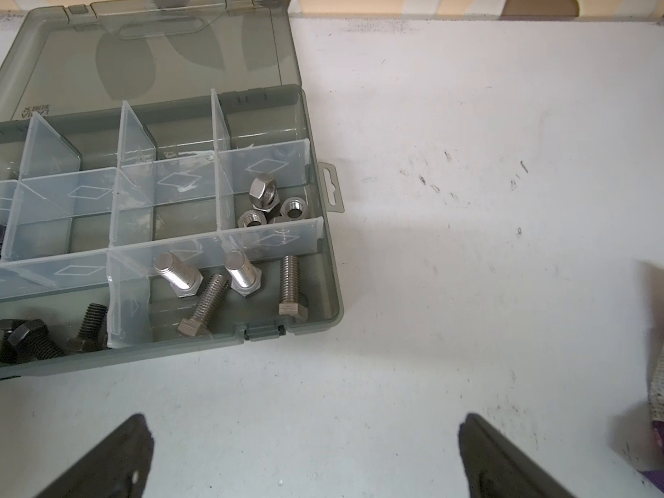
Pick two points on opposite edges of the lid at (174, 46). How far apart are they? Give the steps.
Actual size ≈ 33.4 cm
Edge pixels: (1, 67), (290, 33)
Size in pixels = √((290 − 1)² + (67 − 33)²) = 291 px
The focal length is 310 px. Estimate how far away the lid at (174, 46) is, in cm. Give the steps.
Distance from the camera = focal length × actual size ÷ size in pixels = 310 × 33.4 ÷ 291 = 35.6 cm
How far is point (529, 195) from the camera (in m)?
0.29
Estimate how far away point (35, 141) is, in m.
0.25
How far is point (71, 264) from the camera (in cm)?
21.6
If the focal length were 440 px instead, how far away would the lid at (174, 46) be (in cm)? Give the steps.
Distance from the camera = focal length × actual size ÷ size in pixels = 440 × 33.4 ÷ 291 = 50.5 cm
